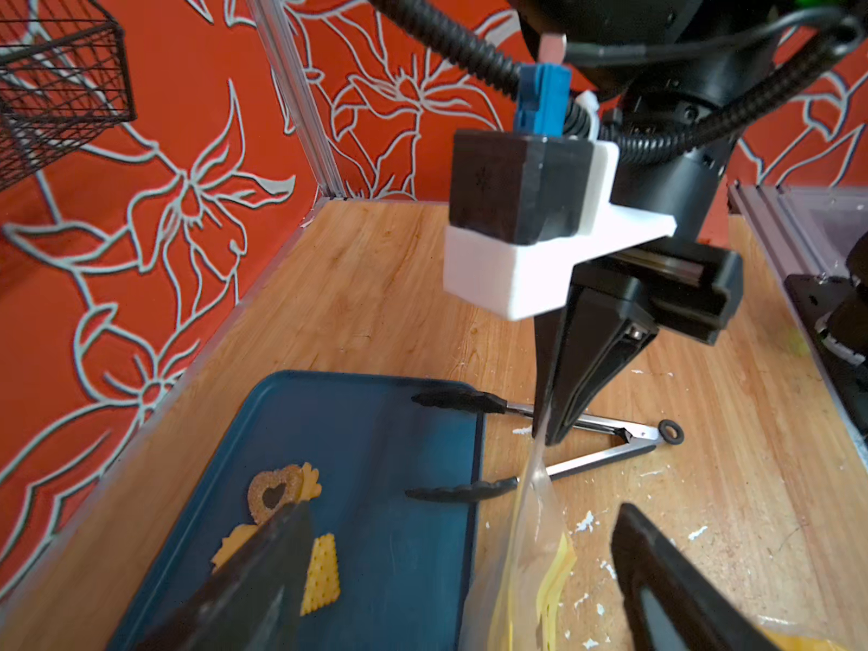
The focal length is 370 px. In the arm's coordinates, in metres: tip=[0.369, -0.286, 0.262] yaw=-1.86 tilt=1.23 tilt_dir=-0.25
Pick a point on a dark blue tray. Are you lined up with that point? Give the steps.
Dark blue tray: pixel (382, 446)
Spot straight below the gripper: (505, 627)
Gap right in the picture ~ -0.111 m
Gap up in the picture ~ 0.135 m
Picture right, in the arm's axes = (cos(yaw), sin(yaw)) = (cos(-1.86), sin(-1.86)) = (-0.285, -0.958)
Picture up, in the arm's axes = (-sin(yaw), cos(yaw)) = (0.958, -0.285)
Move = gap right * picture right + gap up * picture up = -0.111 * (-0.285, -0.958) + 0.135 * (0.958, -0.285) = (0.161, 0.068) m
Target = tip + move = (0.369, -0.286) + (0.161, 0.068) = (0.530, -0.218) m
Length of the move = sqrt(0.161**2 + 0.068**2) = 0.175 m
Lined up (within 0.02 m)? 0.175 >= 0.02, so no
